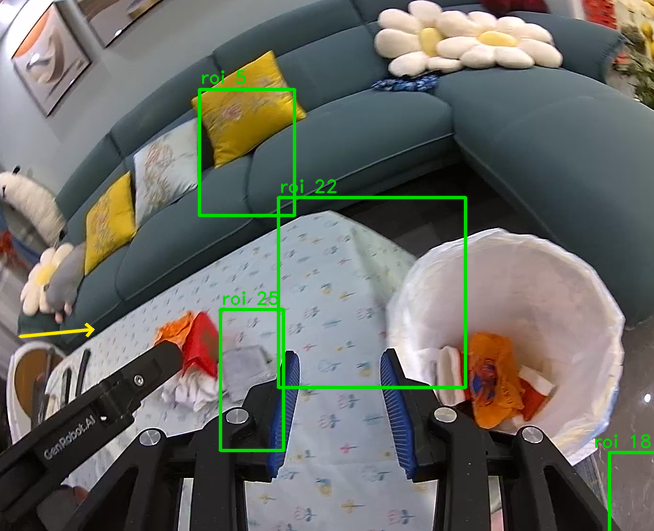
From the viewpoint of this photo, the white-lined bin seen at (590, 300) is nine inches away.
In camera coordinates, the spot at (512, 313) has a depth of fifteen inches.
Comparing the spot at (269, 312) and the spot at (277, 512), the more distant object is the spot at (269, 312).
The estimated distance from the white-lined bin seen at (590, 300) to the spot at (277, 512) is sixteen inches.
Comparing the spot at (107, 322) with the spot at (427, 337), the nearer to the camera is the spot at (427, 337).
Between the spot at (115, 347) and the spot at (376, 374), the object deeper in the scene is the spot at (115, 347).
